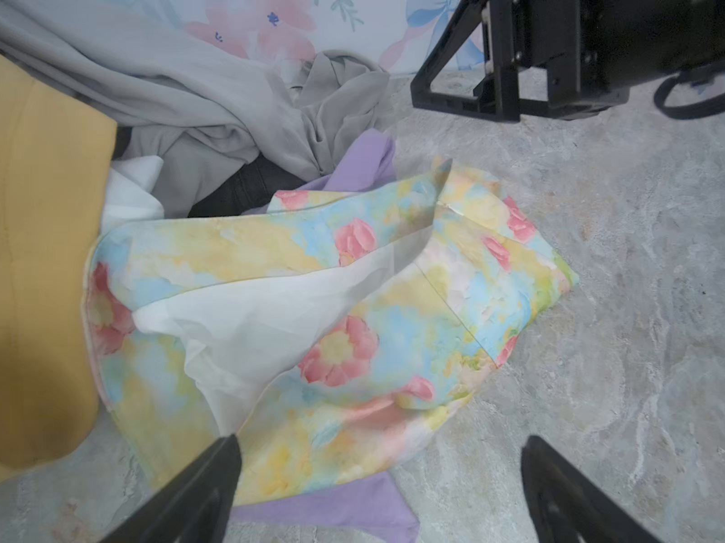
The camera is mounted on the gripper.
point (117, 498) depth estimate:
0.226 meters
depth reading for the pastel floral cloth at (374, 301):
0.194 meters
